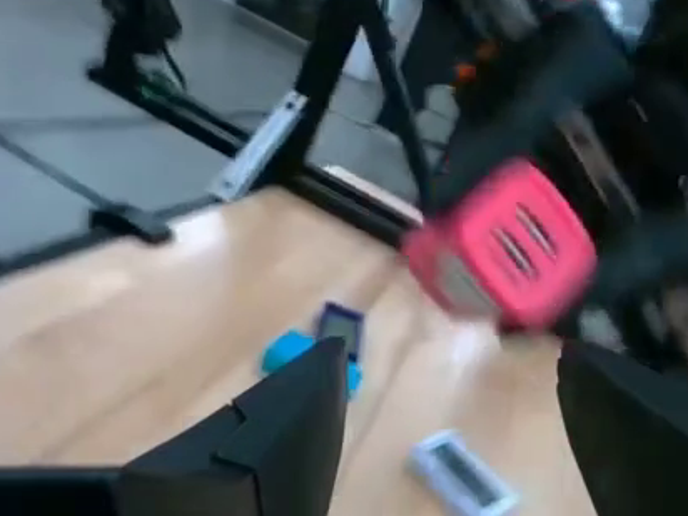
[request] I'd like the distance from the camera to the point at (249, 209).
(A) 136.7 centimeters
(B) 56.9 centimeters
(C) 88.2 centimeters
(D) 36.7 centimeters
[reply] B
[request] The block at pixel (505, 247) is how far from the point at (116, 259)?
(A) 147.9 centimeters
(B) 308.3 centimeters
(C) 70.9 centimeters
(D) 34.0 centimeters
[reply] D
[request] Which is further into the scene, the block at pixel (505, 247) or the point at (575, 436)?
(A) the block at pixel (505, 247)
(B) the point at (575, 436)
[reply] A
[request] what is distance of the point at (384, 326) to the camera
(A) 46.3 centimeters
(B) 23.3 centimeters
(C) 11.7 centimeters
[reply] A
